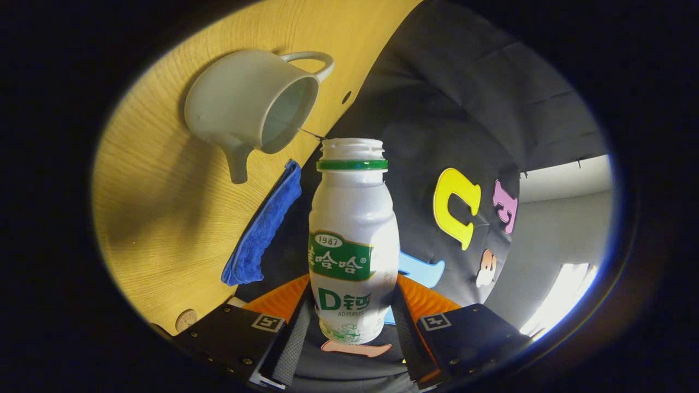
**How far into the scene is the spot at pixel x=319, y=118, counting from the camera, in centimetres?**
approximately 40.6 centimetres

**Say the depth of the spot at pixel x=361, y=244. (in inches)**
approximately 3.3 inches

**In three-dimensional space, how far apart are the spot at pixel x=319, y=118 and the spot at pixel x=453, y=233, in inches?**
approximately 25.9 inches

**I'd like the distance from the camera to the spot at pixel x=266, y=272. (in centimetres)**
approximately 42.7 centimetres

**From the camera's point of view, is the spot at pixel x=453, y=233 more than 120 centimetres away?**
no

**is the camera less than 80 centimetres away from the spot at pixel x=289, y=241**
yes

